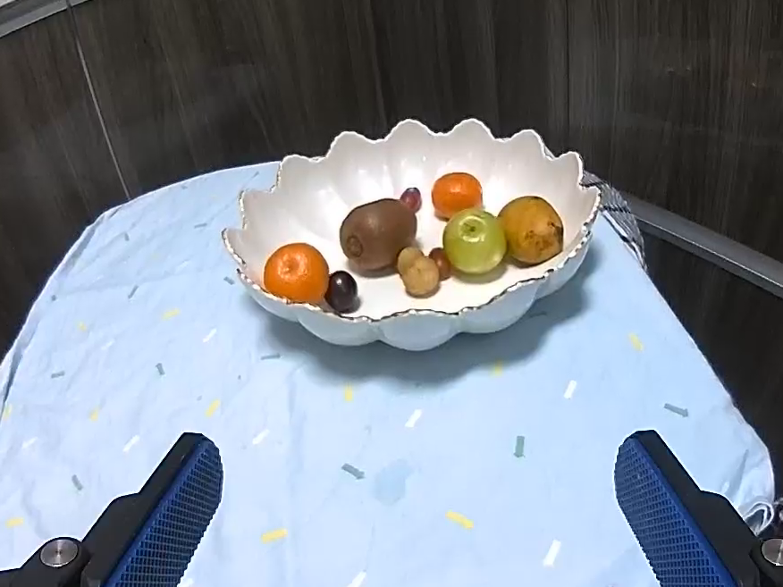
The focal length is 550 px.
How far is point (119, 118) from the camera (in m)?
0.641
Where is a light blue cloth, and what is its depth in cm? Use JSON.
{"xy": [373, 473], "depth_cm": 29.9}
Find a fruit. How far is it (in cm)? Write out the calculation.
Position in the image: (377, 233)
Opposite edges: (351, 210), (398, 252)
Span in the image = sqrt((398 - 351)^2 + (252 - 210)^2) = 63 px
Physical span: about 4.9 cm
Distance = focal length * physical span / span in the image = 550 * 4.9 / 63 = 42.8 cm
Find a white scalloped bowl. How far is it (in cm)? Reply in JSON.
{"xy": [409, 325], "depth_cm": 30.8}
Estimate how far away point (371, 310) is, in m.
0.405
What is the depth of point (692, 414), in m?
0.294
